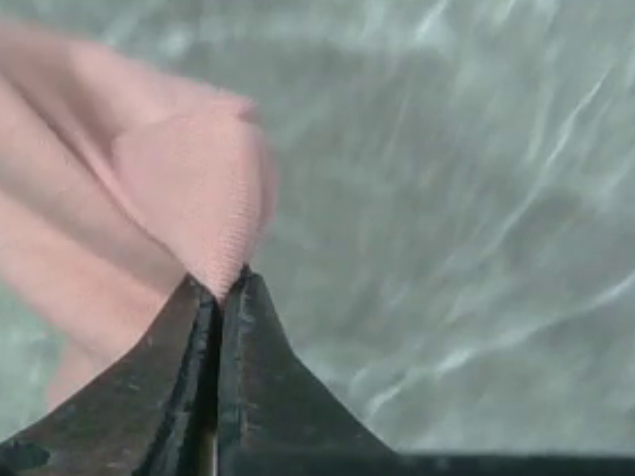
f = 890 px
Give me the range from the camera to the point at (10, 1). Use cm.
47.0
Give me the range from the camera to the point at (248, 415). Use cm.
8.6
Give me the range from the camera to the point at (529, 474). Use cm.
3.4
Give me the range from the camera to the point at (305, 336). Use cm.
46.0
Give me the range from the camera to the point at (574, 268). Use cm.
47.8
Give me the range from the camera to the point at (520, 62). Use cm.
49.1
